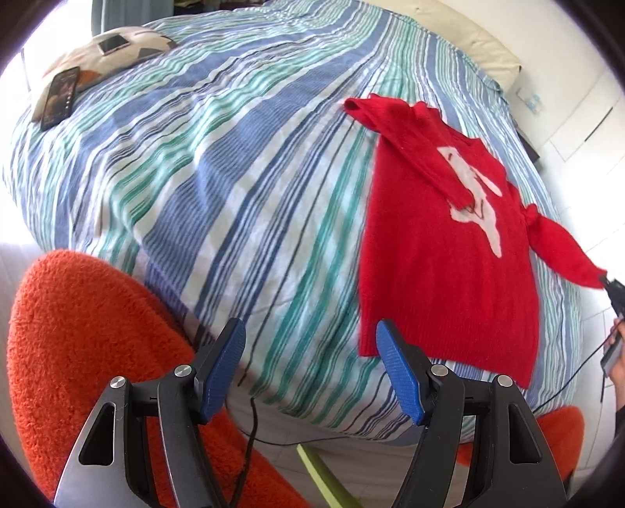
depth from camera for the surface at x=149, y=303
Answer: around 15 centimeters
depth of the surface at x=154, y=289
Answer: around 17 centimeters
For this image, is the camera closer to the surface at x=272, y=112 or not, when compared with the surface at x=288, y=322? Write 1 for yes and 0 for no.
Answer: 0
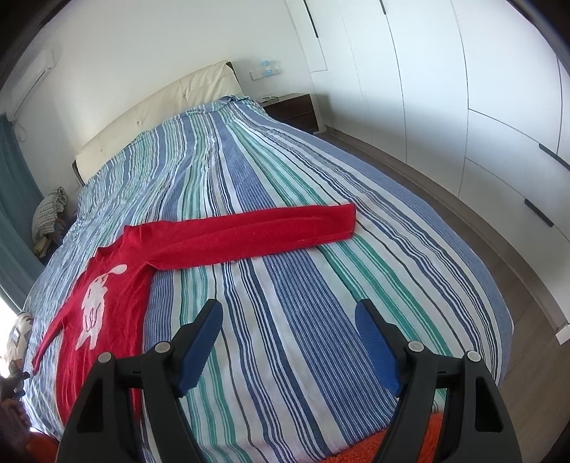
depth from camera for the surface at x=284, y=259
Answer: around 26 centimeters
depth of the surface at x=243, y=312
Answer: around 23 centimeters
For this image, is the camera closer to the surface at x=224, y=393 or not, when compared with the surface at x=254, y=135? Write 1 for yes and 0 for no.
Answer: 1
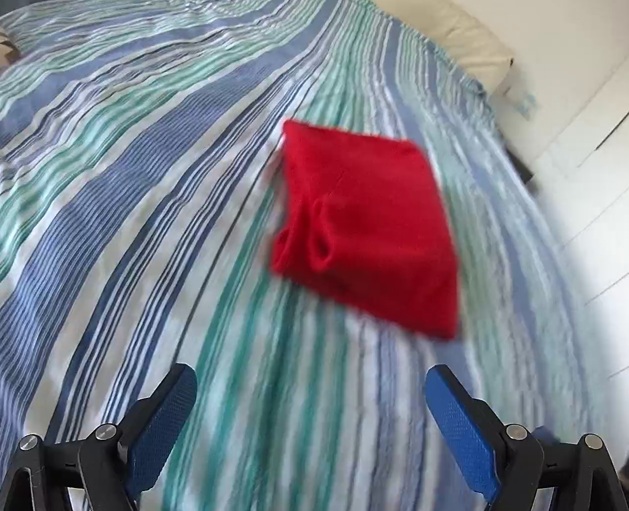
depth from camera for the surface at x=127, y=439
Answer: around 6 centimeters
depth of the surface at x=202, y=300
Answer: around 19 centimeters
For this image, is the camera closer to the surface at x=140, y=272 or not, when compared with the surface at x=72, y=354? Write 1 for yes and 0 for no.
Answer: 0
